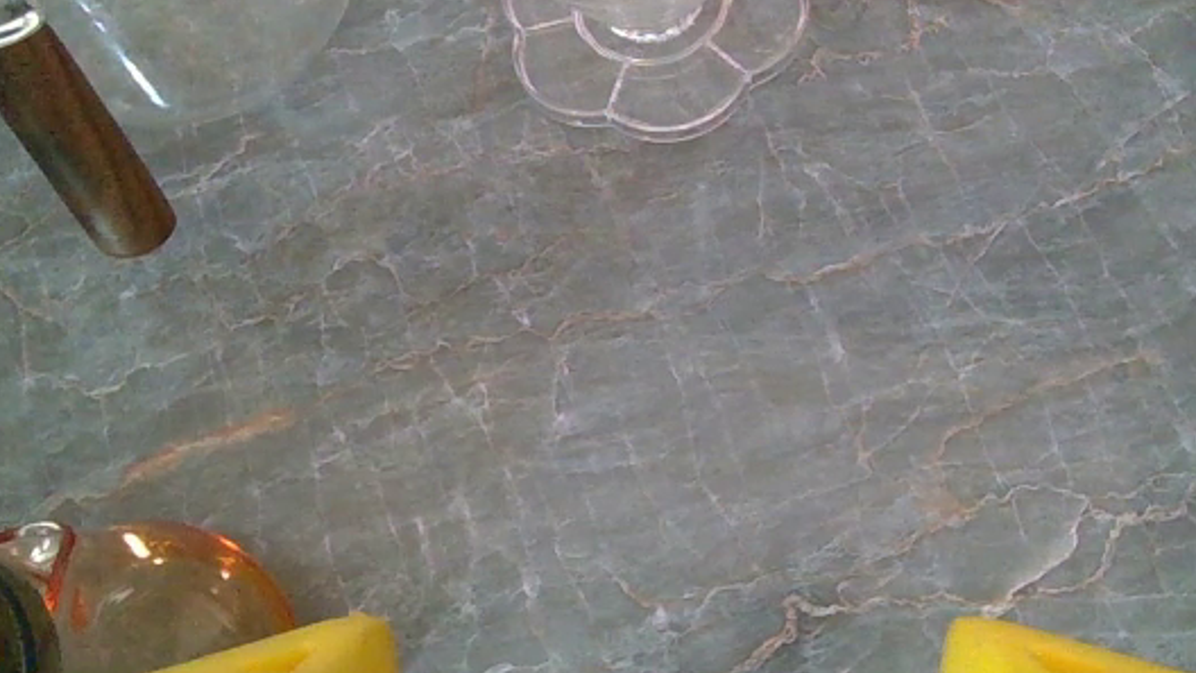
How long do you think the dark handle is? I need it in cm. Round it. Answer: 6
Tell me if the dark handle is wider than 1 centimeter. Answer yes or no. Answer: yes
